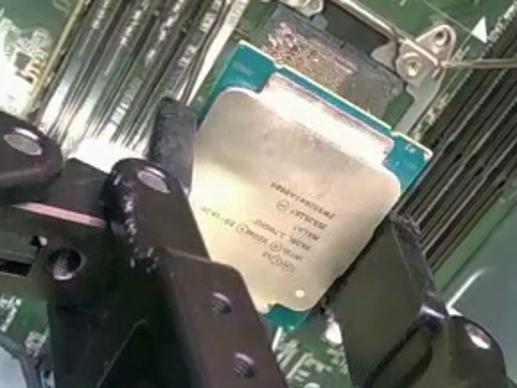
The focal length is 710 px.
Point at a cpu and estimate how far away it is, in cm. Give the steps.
Pixel: (297, 209)
Edge pixels: (196, 141), (365, 243)
Size in pixels = √((365 - 196)² + (243 - 141)²) = 197 px
Physical size ≈ 4.1 cm
Depth = focal length · physical size / size in pixels = 710 · 4.1 / 197 = 14.8 cm
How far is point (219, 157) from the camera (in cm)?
13.8
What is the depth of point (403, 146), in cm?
14.1
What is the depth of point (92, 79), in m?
0.24
